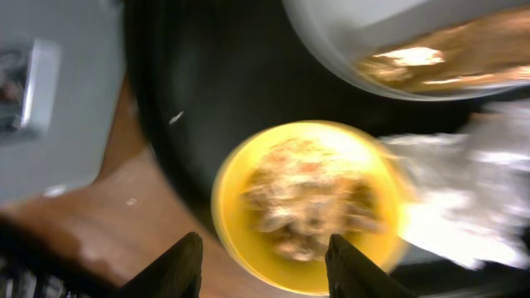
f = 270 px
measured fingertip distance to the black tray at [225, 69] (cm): 15
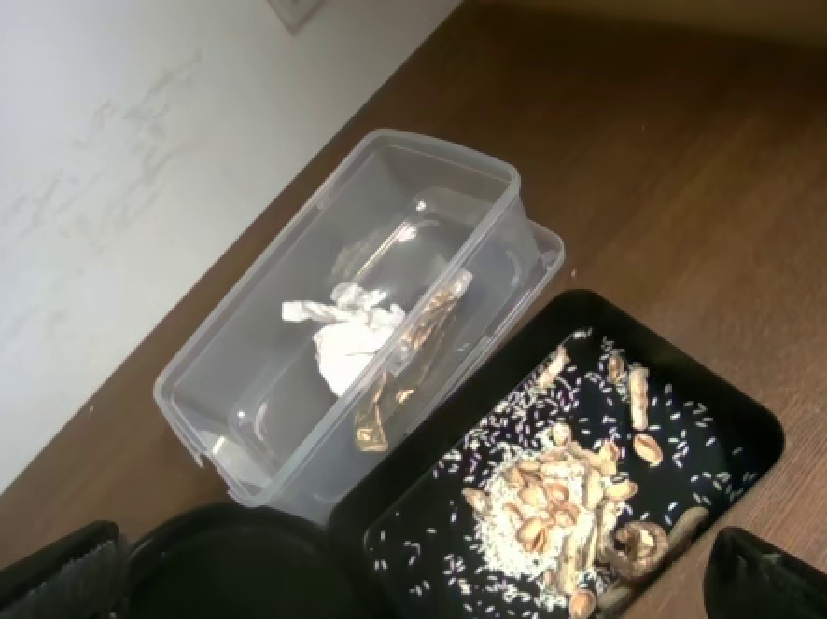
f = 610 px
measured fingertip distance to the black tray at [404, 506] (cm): 39
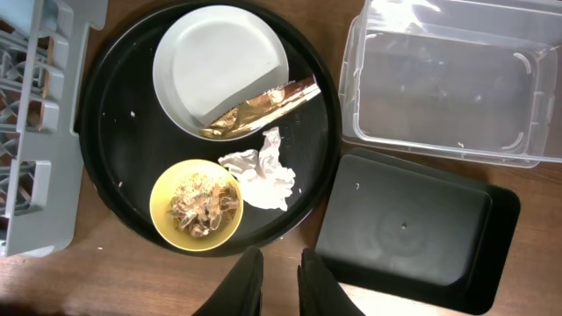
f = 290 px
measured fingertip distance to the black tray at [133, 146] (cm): 38
